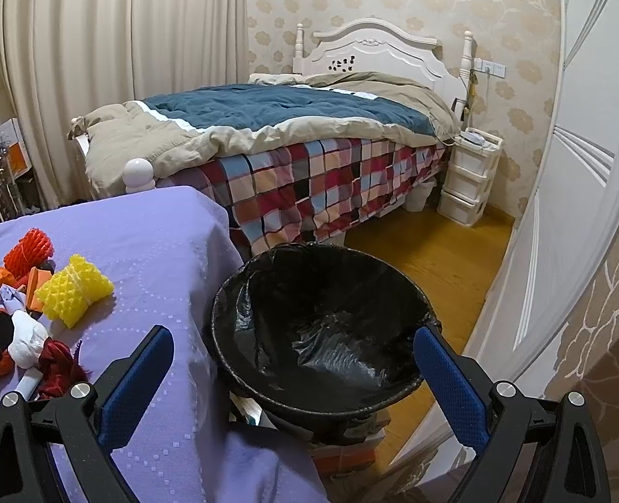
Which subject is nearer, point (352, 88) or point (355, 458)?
point (355, 458)

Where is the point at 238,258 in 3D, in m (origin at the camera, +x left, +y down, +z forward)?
(0.109, 0.010, 0.437)

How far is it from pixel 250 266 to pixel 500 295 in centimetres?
74.3

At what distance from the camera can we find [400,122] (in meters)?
1.082

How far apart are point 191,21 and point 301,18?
1048 millimetres

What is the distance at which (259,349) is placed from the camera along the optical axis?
1.161ft

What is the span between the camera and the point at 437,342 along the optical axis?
9.5 centimetres

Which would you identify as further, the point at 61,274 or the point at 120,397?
the point at 61,274

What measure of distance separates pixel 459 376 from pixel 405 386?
21.7cm

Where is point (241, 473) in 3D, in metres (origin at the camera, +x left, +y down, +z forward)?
(0.059, 0.203, 0.205)

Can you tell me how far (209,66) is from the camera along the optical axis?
193.3cm

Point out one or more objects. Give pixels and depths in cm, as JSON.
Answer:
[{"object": "bin", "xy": [321, 325], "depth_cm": 45.8}, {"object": "bed", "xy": [293, 149], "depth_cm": 74.2}]

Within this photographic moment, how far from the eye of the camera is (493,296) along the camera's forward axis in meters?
0.916

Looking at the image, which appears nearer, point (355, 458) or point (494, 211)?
point (355, 458)

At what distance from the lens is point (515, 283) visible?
21.72 inches

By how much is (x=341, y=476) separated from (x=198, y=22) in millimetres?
2765

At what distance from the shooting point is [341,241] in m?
1.347

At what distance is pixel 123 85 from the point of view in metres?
1.474
